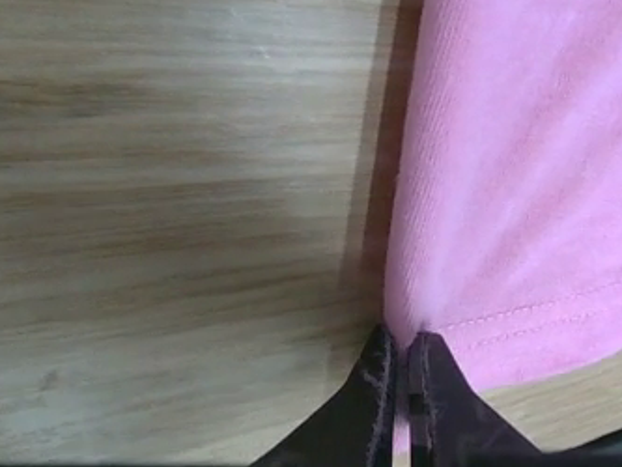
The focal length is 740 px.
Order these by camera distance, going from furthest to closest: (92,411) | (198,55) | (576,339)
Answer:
(576,339), (92,411), (198,55)

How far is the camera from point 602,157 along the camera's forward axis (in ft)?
0.493

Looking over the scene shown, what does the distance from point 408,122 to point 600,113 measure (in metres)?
0.045

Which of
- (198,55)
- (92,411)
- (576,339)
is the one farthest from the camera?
(576,339)

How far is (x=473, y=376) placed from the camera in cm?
16.2

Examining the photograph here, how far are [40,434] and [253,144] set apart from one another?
59 mm

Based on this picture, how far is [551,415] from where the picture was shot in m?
0.198

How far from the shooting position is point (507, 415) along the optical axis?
188 mm

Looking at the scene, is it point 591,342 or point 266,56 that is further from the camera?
point 591,342

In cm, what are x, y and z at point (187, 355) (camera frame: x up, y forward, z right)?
(-2.1, 13.2, -2.1)

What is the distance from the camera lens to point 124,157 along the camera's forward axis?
109mm

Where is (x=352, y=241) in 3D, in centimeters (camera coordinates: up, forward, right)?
(-0.2, 13.5, 0.8)

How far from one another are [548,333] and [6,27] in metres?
0.127

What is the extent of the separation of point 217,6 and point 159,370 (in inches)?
2.45

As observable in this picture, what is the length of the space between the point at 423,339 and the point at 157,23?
73mm

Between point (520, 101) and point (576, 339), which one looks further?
point (576, 339)

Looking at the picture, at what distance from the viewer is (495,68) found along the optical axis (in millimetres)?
127

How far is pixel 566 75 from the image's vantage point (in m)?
0.135

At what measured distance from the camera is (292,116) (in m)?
0.117

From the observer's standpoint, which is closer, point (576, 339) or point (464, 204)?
point (464, 204)

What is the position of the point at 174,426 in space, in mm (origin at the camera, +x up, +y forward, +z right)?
(-36, 139, -25)

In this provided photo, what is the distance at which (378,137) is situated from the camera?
0.414ft

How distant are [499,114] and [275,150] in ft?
0.140
